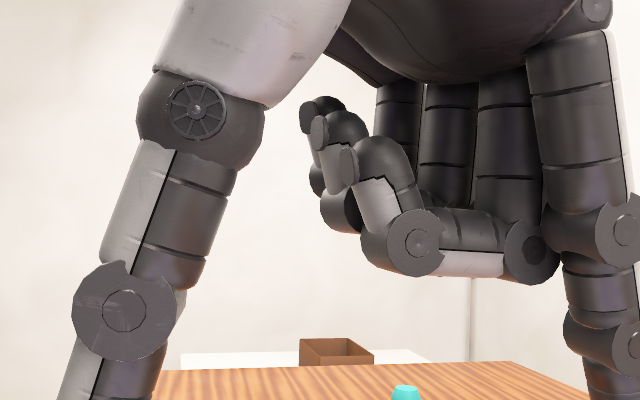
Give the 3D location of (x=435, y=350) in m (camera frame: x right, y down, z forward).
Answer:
(0.529, 0.690, 2.565)

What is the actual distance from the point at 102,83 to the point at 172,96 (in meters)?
2.269

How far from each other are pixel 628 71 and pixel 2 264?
229.7cm

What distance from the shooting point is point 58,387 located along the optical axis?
2148 millimetres

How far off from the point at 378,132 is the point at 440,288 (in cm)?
239.9

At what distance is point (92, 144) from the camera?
220.8 centimetres

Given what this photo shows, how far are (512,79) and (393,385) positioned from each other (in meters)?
0.821

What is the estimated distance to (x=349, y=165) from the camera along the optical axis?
0.208 meters

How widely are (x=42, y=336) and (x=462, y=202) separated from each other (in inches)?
88.96

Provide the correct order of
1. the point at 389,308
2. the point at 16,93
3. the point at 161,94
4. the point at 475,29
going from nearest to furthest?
the point at 161,94 → the point at 475,29 → the point at 16,93 → the point at 389,308

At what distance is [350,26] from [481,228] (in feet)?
0.345

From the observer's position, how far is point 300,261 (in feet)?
7.914

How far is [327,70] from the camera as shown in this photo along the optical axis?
2471 mm

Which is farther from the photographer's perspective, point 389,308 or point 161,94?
point 389,308

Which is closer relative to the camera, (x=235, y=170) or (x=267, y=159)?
(x=235, y=170)

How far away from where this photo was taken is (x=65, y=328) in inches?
85.09

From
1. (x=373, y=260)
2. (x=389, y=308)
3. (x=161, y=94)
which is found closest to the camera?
(x=161, y=94)

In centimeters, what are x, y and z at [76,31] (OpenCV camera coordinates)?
(-96.0, -66.4, 220.5)

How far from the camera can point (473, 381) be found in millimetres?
1001

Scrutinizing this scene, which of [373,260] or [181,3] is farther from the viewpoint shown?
[373,260]

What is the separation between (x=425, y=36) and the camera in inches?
8.38

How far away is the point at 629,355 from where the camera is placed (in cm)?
20.6

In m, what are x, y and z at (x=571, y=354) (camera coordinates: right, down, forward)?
(0.880, 0.540, 1.957)
